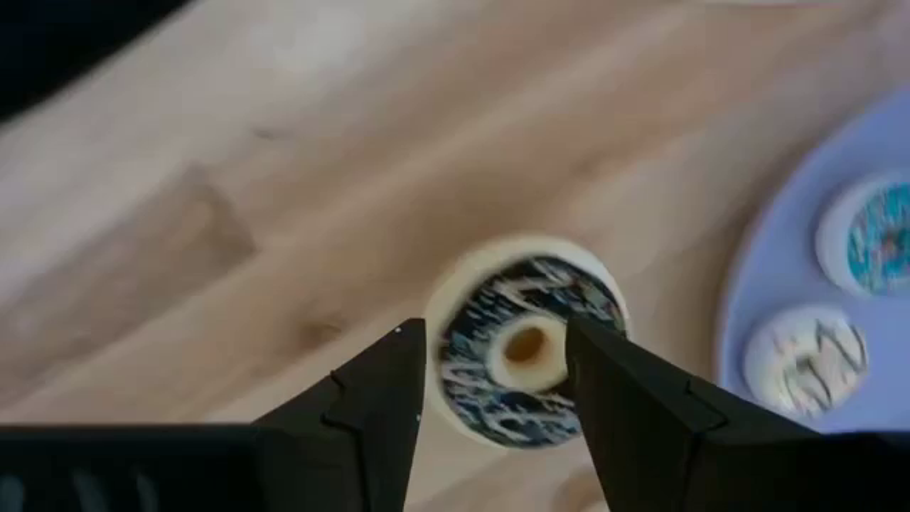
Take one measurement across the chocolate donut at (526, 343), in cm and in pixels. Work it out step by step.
Physical size ≈ 7.9 cm
Edges: (473, 436), (561, 241)
Size in the image = sqrt((561 - 473)^2 + (436 - 241)^2) = 214 px
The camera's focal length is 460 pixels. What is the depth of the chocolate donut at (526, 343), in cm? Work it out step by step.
Depth = focal length * physical size / size in the image = 460 * 7.9 / 214 = 17.0 cm
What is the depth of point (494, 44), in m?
0.161
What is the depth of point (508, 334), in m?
0.161
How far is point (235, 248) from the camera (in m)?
0.168
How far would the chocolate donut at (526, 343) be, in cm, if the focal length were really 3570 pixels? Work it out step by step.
Depth = focal length * physical size / size in the image = 3570 * 7.9 / 214 = 131.8 cm
